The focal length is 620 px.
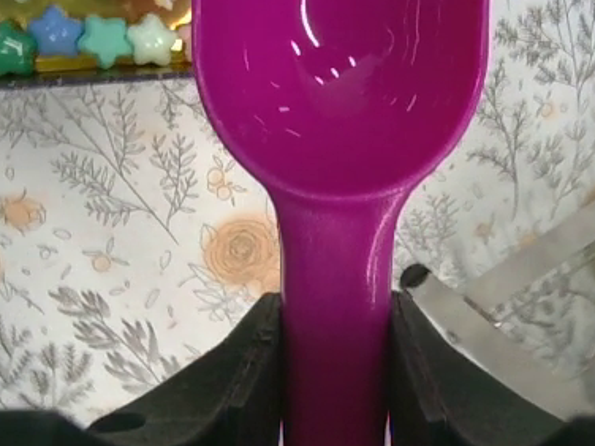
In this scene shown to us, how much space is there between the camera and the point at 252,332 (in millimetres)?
116

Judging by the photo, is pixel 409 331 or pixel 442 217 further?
pixel 442 217

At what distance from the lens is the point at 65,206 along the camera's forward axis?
0.331m

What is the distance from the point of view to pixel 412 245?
0.400m

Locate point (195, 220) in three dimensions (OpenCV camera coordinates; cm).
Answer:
(-5.6, -0.1, 35.3)

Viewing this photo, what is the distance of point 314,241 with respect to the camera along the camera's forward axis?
118 millimetres

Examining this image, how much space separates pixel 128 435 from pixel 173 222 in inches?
11.21

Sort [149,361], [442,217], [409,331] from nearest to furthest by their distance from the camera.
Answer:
[409,331] < [149,361] < [442,217]

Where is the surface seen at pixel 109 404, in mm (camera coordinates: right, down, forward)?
(-110, 107, 375)

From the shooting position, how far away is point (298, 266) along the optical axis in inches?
4.72

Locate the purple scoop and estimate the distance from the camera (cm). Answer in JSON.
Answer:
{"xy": [336, 30], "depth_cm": 11.8}

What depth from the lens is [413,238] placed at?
0.399 metres

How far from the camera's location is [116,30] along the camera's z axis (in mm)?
292

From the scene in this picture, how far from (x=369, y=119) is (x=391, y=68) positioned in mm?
11

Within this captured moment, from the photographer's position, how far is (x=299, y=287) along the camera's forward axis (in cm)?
12.0

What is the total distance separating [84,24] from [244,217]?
130 mm

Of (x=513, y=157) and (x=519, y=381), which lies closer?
(x=519, y=381)

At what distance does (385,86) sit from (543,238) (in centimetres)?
27.9
